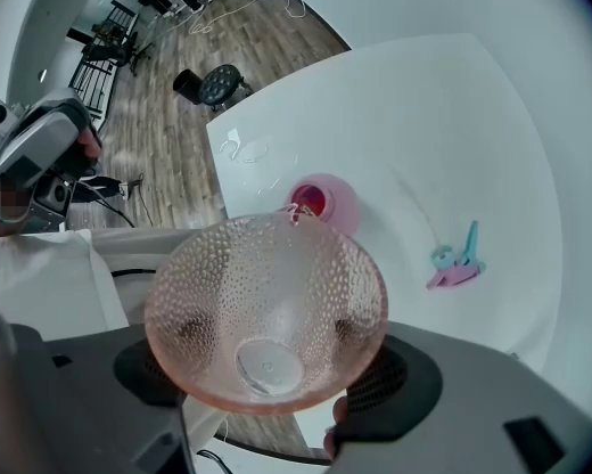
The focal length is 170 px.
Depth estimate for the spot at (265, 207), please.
10.7 inches.
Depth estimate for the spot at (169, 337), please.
2.4 inches.
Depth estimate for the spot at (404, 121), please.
8.2 inches.
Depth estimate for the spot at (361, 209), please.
9.3 inches.
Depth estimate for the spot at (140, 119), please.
56.0 inches.
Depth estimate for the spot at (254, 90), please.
41.4 inches.
